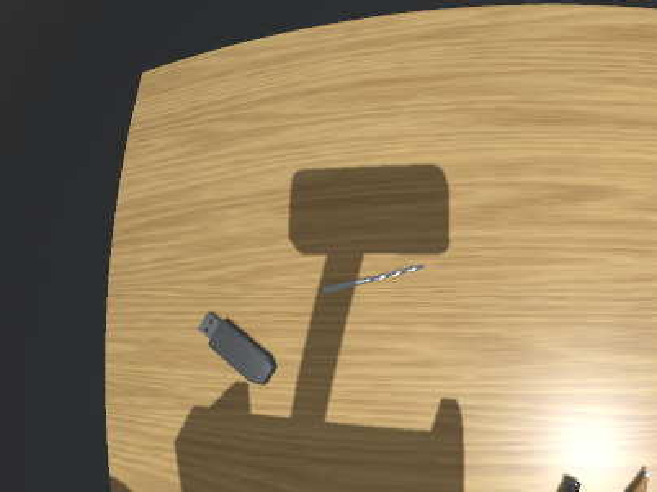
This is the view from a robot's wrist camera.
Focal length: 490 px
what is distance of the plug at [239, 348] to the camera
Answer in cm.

Approx. 26.0 centimetres.

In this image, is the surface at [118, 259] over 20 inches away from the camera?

No.

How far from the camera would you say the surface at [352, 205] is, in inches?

Approx. 10.4 inches.

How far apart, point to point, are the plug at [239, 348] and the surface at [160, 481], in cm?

Approx. 10.8 centimetres.

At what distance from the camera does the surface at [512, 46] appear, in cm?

Approx. 25.5 centimetres.

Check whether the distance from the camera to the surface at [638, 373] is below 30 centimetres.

Yes.

